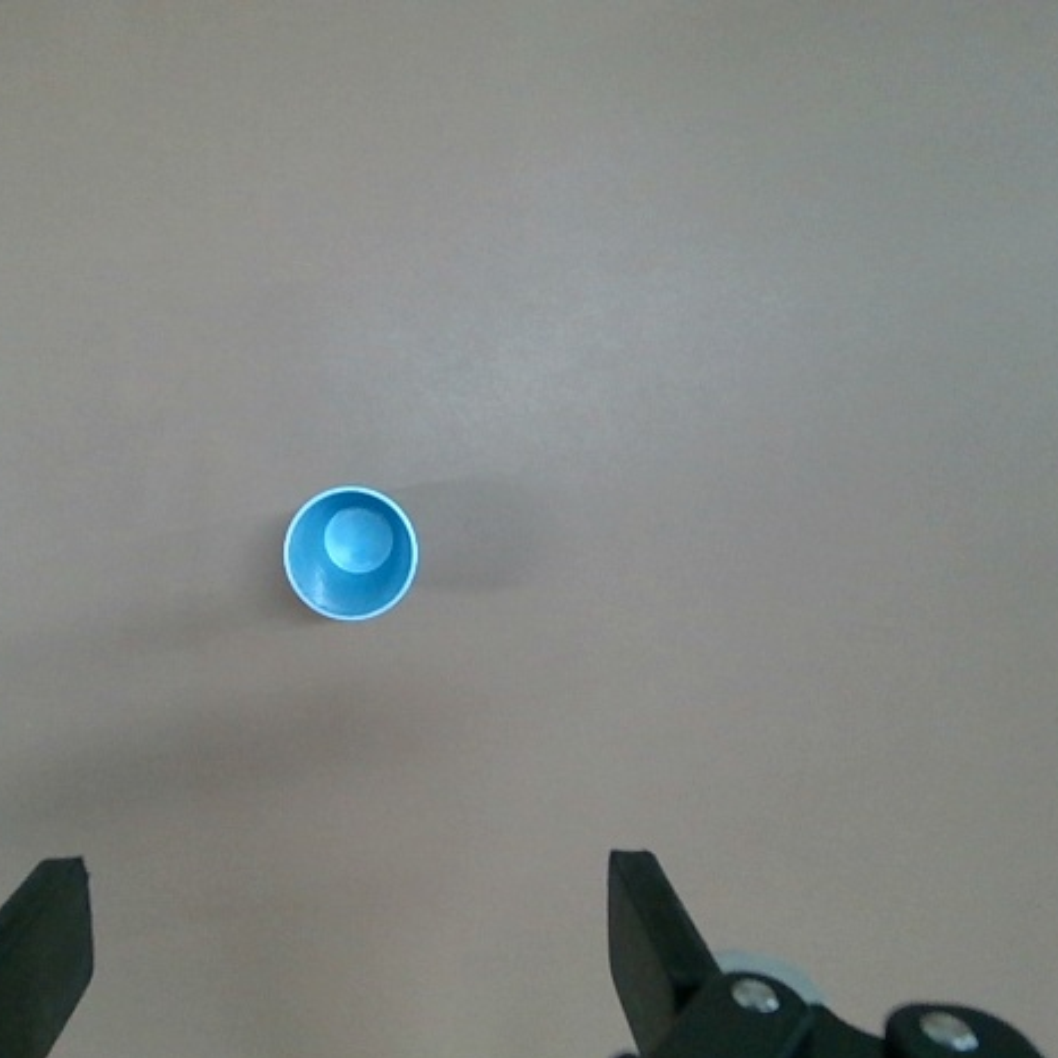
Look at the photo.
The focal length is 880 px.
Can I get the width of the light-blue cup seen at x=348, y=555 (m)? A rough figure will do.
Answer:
I'd estimate 0.09m.
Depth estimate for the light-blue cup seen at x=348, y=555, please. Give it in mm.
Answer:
608mm or so.
